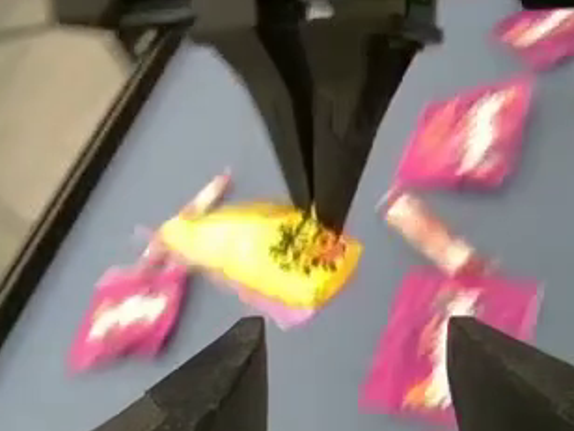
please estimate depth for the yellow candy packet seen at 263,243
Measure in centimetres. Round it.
19
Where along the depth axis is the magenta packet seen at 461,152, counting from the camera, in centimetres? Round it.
37
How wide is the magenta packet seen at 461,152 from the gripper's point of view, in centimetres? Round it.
7
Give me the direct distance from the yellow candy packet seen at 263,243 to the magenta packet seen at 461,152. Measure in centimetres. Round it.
22
